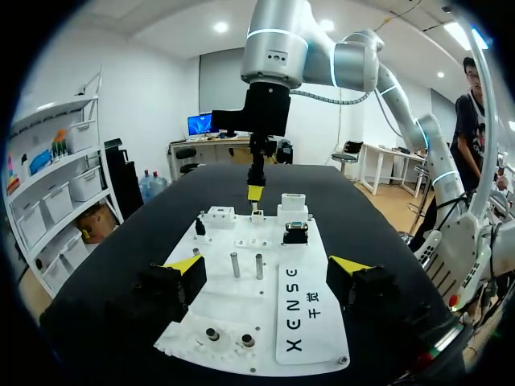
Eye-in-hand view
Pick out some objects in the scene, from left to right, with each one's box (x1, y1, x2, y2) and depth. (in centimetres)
- white assembly board: [154, 214, 350, 376], 16.4 cm
- white desk: [169, 138, 249, 181], 252.7 cm
- black stool: [175, 148, 199, 175], 206.8 cm
- computer monitor: [188, 113, 219, 137], 274.7 cm
- black connector: [195, 218, 206, 236], 26.7 cm
- white connector block: [201, 207, 237, 226], 33.0 cm
- silver metal peg: [230, 252, 241, 278], 18.8 cm
- silver metal peg: [256, 253, 263, 280], 18.7 cm
- white connector block: [282, 194, 306, 211], 31.7 cm
- white desk: [360, 144, 425, 197], 255.8 cm

